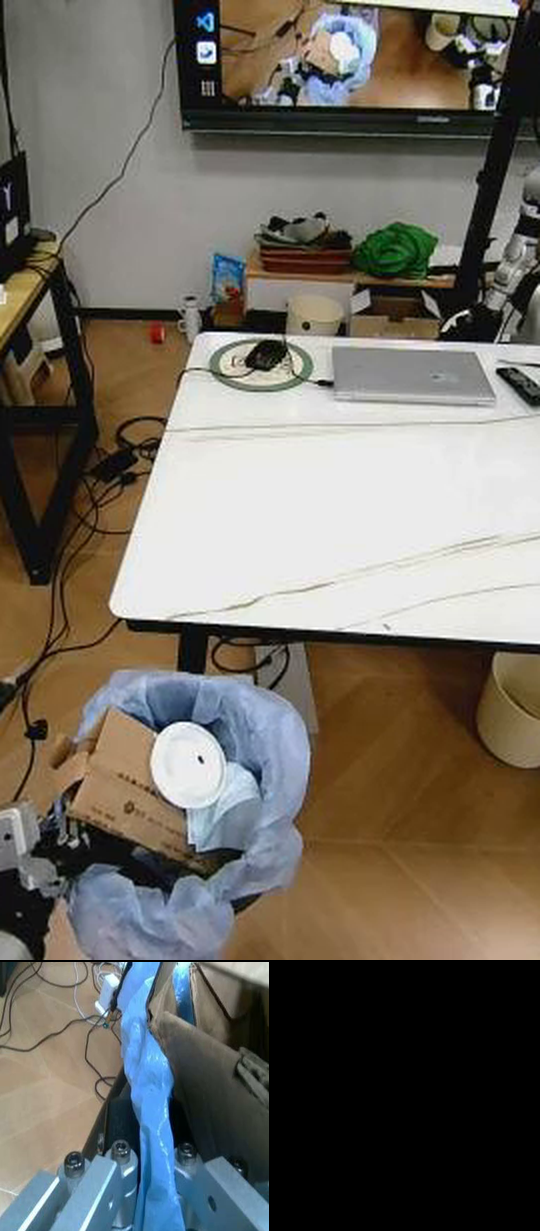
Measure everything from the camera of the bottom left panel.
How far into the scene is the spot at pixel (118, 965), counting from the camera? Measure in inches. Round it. 62
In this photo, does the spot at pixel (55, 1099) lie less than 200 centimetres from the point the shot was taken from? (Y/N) Y.
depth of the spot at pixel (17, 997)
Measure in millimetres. 1079
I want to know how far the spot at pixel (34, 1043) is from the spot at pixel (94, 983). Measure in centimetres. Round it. 55
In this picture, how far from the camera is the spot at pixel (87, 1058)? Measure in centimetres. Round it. 108
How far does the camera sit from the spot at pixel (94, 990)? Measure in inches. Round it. 53
